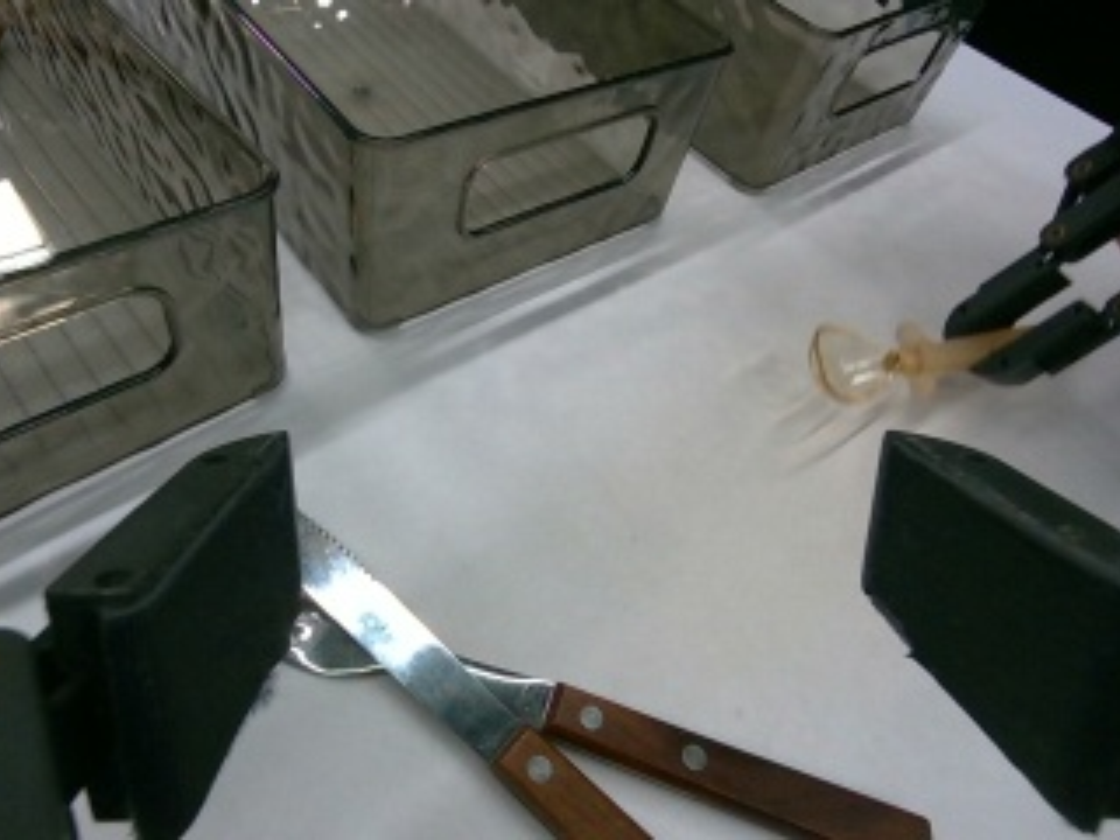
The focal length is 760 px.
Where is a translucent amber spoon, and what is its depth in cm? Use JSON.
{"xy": [855, 365], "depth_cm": 29.3}
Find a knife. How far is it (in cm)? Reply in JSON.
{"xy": [568, 803], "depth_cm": 17.3}
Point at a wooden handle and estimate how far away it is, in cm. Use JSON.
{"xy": [789, 799], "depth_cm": 18.2}
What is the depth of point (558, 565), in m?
0.220
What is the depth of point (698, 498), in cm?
24.3
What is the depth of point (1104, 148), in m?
0.254
